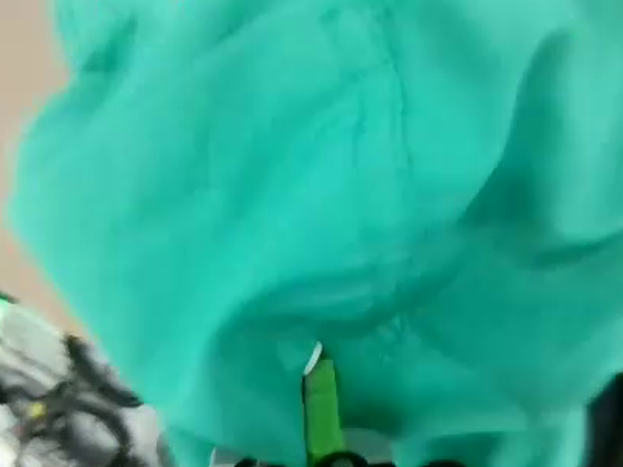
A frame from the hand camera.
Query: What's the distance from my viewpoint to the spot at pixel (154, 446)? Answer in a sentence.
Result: The estimated depth of the spot at pixel (154, 446) from the camera is 91.3 cm.
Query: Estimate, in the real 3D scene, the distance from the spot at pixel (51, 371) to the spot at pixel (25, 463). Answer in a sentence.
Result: From the spot at pixel (51, 371) to the spot at pixel (25, 463) it is 31.6 cm.
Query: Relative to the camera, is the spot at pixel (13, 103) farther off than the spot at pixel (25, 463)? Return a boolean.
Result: False
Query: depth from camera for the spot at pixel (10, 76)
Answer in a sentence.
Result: The distance between the lens and the spot at pixel (10, 76) is 50.8 cm.
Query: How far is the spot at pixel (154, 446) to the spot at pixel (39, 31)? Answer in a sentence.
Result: Between the spot at pixel (154, 446) and the spot at pixel (39, 31), the distance is 71.3 cm.
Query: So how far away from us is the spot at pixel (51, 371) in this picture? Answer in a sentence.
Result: The camera is separated from the spot at pixel (51, 371) by 94.4 cm.
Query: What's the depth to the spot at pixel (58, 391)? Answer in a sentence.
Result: In this image, the depth of the spot at pixel (58, 391) is roughly 93.6 cm.
